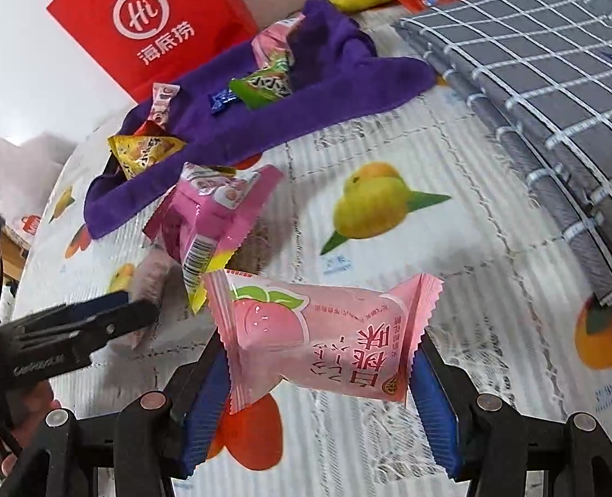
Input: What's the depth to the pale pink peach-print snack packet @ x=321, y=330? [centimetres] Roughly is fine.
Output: 11 centimetres
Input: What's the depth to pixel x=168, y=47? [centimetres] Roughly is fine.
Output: 42 centimetres
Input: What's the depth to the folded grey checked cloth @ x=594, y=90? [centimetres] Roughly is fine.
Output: 15 centimetres
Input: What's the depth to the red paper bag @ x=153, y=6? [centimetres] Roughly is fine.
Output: 35 centimetres
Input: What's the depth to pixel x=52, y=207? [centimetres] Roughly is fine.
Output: 52 centimetres
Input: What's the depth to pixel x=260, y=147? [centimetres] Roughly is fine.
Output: 29 centimetres
